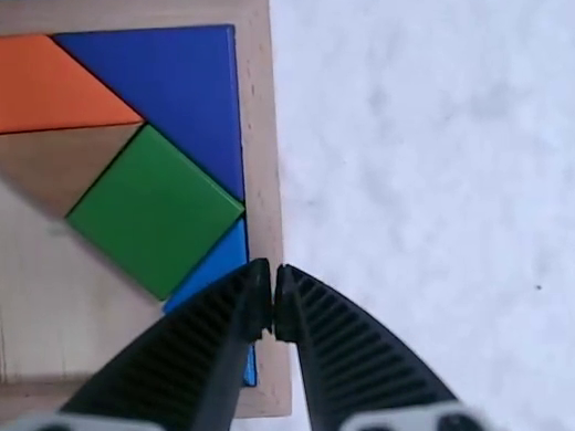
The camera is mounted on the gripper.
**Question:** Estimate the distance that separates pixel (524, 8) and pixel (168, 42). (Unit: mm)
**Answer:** approximately 104 millimeters

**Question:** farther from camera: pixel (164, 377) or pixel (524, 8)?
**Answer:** pixel (524, 8)

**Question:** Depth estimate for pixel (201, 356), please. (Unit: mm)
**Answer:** approximately 97 millimeters

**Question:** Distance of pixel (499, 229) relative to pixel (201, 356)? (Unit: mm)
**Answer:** approximately 100 millimeters

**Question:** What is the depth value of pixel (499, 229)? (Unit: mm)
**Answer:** approximately 151 millimeters

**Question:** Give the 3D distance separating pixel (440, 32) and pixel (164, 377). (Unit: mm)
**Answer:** approximately 120 millimeters

